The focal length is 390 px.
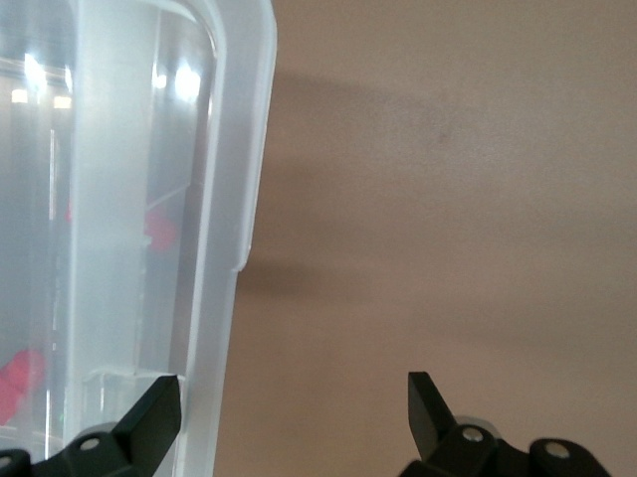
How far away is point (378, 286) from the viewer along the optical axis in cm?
32.5

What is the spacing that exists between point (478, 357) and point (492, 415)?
2.47 inches

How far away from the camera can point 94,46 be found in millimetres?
228

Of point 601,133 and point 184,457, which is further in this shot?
point 601,133

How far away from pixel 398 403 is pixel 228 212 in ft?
0.891

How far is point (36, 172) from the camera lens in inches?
10.48

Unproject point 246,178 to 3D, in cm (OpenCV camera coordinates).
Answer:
(-3.0, -2.5, 15.7)

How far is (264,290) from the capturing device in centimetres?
32.4

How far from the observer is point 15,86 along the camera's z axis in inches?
9.97

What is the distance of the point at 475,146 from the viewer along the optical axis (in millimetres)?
299

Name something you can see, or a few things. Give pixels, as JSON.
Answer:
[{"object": "clear box", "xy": [230, 199]}]

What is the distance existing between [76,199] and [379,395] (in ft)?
0.940

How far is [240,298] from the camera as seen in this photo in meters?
0.326

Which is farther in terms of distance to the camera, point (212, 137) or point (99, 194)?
point (99, 194)

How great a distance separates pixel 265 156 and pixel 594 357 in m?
0.336

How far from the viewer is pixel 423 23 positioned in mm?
280

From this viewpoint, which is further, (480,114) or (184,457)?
(480,114)

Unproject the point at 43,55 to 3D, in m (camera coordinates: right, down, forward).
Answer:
(-0.180, -0.120, 0.248)
